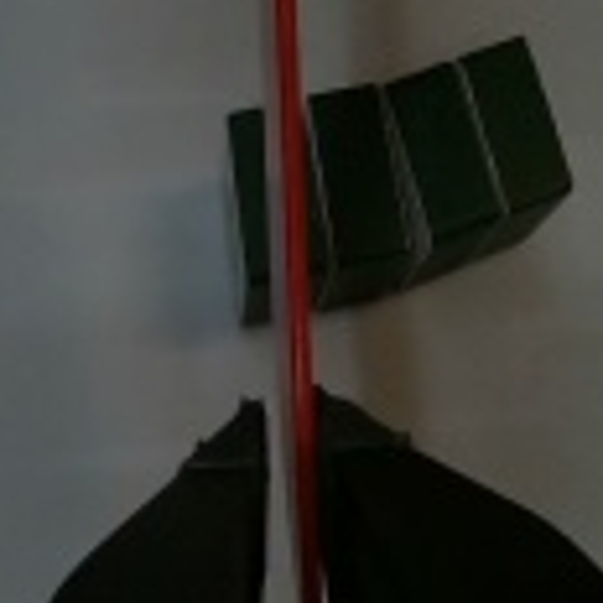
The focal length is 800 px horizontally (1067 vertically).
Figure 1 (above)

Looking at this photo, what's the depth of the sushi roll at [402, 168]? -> About 0.194 m.
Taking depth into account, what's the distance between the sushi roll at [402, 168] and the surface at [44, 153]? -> About 0.103 m.
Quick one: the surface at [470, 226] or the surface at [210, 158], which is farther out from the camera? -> The surface at [210, 158].
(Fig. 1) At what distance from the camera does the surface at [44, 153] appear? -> About 0.226 m.
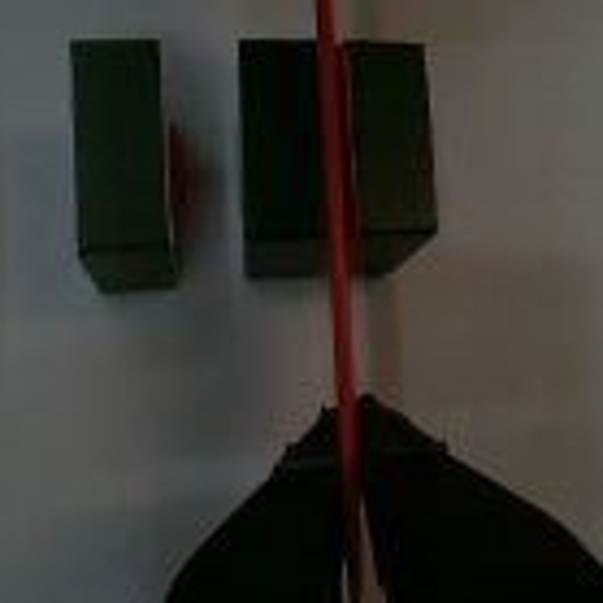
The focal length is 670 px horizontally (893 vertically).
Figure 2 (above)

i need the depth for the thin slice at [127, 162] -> About 0.131 m.
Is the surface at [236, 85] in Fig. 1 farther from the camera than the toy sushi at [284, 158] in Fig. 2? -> Yes.
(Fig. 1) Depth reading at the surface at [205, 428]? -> About 0.212 m.
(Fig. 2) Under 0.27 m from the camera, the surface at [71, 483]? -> Yes.
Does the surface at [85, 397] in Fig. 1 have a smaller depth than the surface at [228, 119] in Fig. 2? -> No.
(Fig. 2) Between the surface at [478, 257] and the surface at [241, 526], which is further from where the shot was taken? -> The surface at [478, 257].
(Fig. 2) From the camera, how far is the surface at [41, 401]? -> About 0.159 m.
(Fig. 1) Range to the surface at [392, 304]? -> About 0.223 m.
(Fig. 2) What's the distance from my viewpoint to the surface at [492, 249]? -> About 0.173 m.
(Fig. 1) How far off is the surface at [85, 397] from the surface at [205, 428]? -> About 0.033 m.
